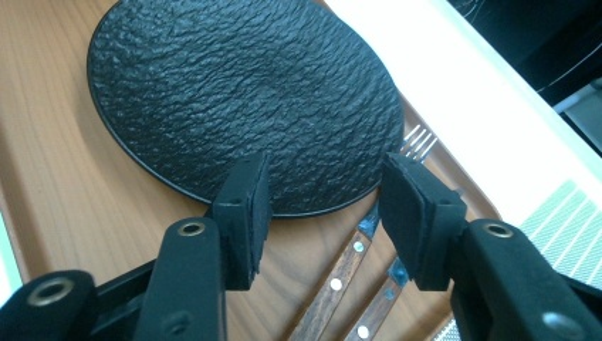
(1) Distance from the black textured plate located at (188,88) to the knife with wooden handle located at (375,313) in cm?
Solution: Just about 17.2 cm.
